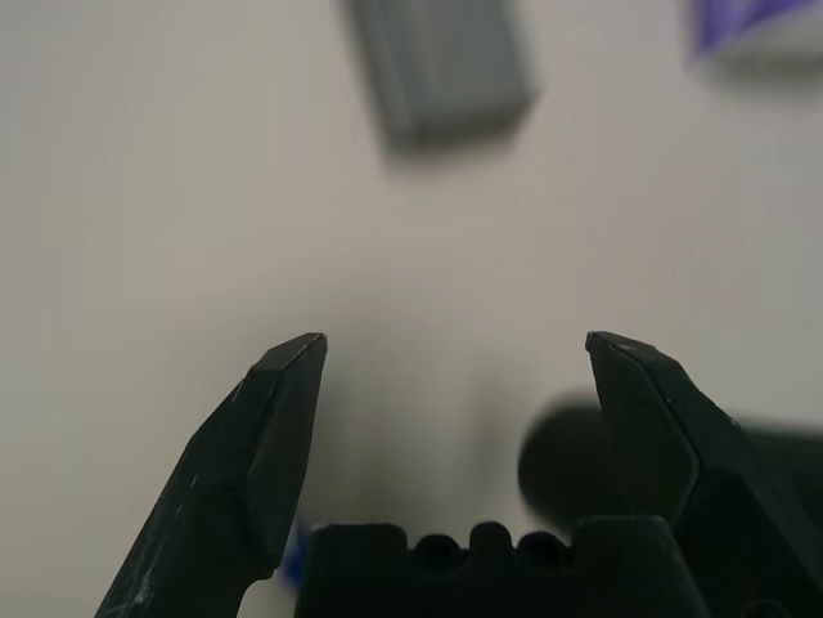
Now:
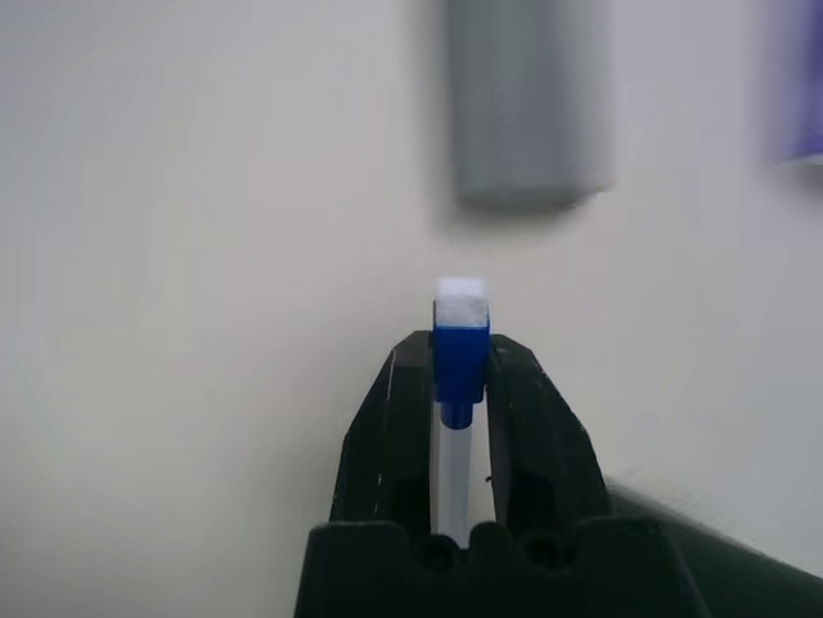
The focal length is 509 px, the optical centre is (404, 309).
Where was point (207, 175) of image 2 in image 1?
[150, 135]
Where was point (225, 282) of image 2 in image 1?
[195, 252]
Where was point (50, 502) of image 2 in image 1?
[47, 527]
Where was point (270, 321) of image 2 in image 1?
[252, 286]
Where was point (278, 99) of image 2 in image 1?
[214, 39]
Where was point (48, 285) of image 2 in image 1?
out of view
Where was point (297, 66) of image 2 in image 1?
out of view
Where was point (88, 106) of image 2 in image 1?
out of view
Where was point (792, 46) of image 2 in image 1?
out of view
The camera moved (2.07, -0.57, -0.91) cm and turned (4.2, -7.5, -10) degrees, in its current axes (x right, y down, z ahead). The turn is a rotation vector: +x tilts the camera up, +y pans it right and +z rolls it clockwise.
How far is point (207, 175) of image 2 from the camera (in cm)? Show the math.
In image 1: (150, 135)
Lens distortion: small
Corrected for the turn = (150, 135) rotated by (-4.2, 7.5, 10) degrees = (261, 150)
Parallax in x = 261 - 207 = 54 px
Pixels from centre = 261 - 404 = -143 px
Depth = (focal length * move right - pixels from centre * move ahead) / parallax = (509 * 2.07 - (-143) * (-0.91)) / 54 = (1053.63 - 130.13) / 54 = 923.5 / 54 = 17.1 cm
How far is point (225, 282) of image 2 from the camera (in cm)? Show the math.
In image 1: (195, 252)
Lens distortion: small
Corrected for the turn = (195, 252) rotated by (-4.2, 7.5, 10) degrees = (279, 263)
Parallax in x = 279 - 225 = 54 px
Pixels from centre = 279 - 404 = -125 px
Depth = (focal length * move right - pixels from centre * move ahead) / parallax = (509 * 2.07 - (-125) * (-0.91)) / 54 = (1053.63 - 113.75) / 54 = 939.88 / 54 = 17.4 cm
